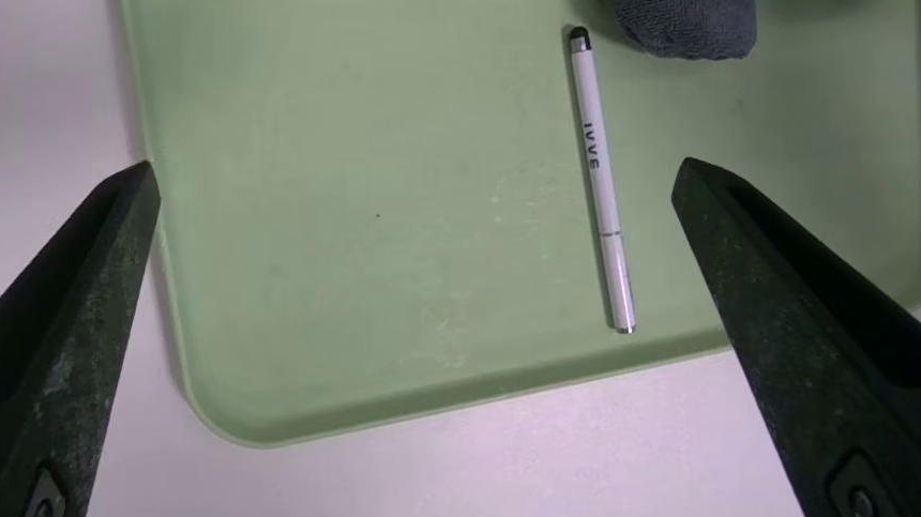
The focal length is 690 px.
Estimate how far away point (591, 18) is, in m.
0.307
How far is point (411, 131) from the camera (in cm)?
29.7
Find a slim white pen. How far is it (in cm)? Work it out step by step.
Pixel: (583, 57)
Endpoints: (577, 27), (625, 333)
Apparent span = √((625 − 577)² + (333 − 27)²) = 310 px
Physical span ≈ 13.9 cm
Distance = focal length × physical span / apparent span = 690 × 13.9 / 310 = 30.9 cm
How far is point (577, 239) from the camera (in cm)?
31.4
